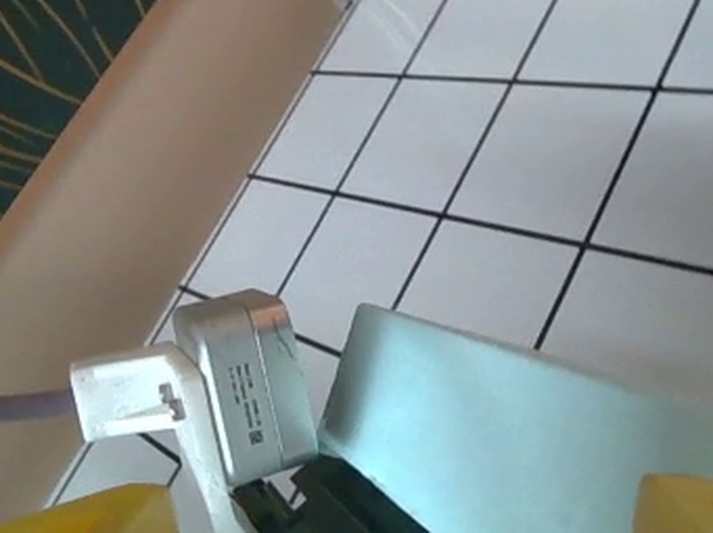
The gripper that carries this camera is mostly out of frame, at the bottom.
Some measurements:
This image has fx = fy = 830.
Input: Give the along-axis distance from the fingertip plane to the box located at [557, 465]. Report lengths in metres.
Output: 0.047 metres
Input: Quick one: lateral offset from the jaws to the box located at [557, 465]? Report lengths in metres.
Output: 0.029 metres right
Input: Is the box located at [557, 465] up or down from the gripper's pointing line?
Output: down
